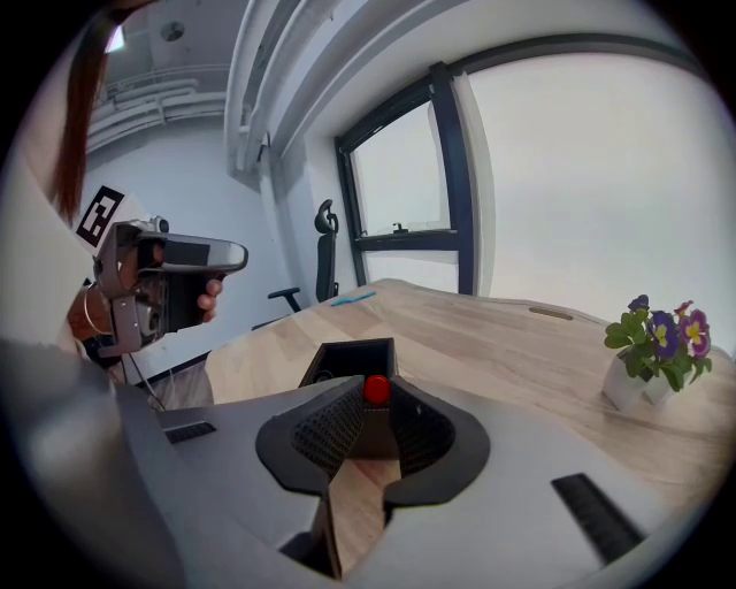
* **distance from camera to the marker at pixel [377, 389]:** 10.1 centimetres.
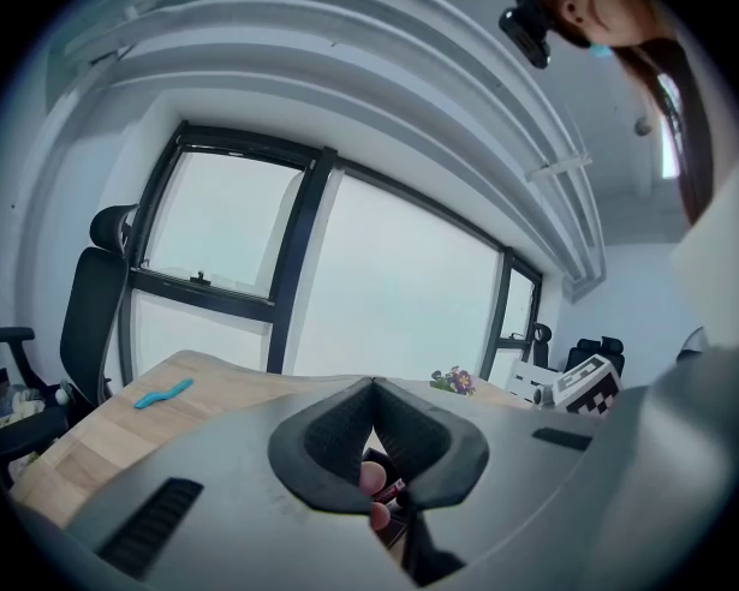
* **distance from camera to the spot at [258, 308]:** 77.0 centimetres.
